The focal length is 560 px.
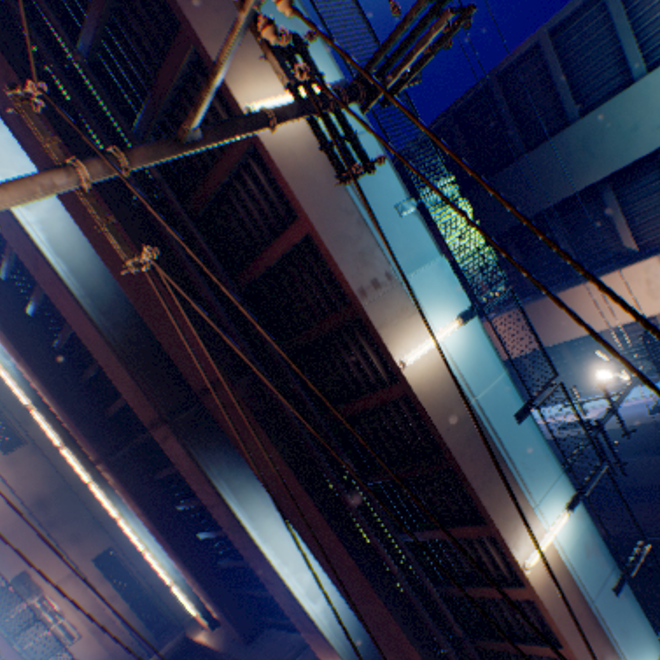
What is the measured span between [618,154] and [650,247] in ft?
13.6

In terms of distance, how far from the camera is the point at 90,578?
1699 inches

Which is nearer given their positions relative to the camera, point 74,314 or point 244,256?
point 244,256

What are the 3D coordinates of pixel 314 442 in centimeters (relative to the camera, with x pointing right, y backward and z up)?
(-34, -1312, -268)

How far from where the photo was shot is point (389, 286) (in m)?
11.1

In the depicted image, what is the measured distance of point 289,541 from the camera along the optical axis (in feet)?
57.8

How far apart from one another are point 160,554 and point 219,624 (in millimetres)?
5316

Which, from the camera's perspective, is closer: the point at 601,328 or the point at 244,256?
the point at 244,256

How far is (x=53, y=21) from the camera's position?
12.9 m

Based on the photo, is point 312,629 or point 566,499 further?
point 312,629

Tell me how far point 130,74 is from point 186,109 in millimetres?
1705

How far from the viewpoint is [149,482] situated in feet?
88.5

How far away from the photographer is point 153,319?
1401cm

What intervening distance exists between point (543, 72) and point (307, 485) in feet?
59.6

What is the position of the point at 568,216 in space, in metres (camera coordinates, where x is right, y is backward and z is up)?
(9.87, -22.90, 4.62)

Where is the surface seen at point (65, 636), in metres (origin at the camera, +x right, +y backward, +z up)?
(-19.19, -41.44, -22.63)

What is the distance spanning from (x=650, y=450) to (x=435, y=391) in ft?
60.1

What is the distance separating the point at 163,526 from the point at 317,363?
17.7 meters

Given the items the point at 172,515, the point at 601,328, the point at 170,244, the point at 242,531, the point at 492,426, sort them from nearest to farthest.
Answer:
1. the point at 492,426
2. the point at 170,244
3. the point at 242,531
4. the point at 601,328
5. the point at 172,515

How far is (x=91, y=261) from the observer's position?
57.9 feet

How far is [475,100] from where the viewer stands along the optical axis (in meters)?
24.5

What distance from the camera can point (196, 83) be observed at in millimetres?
11761

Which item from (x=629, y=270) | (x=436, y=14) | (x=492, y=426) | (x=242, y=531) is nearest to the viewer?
(x=436, y=14)
